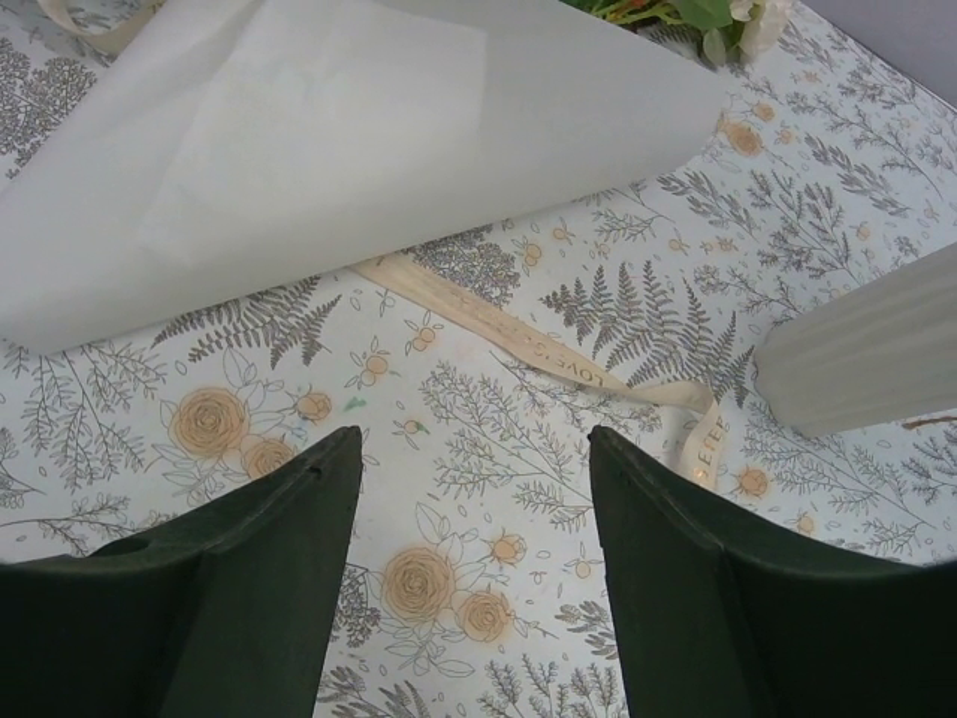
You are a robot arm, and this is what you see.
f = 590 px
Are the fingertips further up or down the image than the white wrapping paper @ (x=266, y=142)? Down.
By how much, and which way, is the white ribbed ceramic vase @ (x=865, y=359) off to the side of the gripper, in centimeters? 21.2 cm to the right.
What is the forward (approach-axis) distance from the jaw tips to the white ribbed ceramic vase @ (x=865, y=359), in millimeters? About 127 mm.
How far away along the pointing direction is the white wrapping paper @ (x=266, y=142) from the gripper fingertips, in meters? About 0.200 m.
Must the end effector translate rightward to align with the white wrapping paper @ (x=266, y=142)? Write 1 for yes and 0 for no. 0
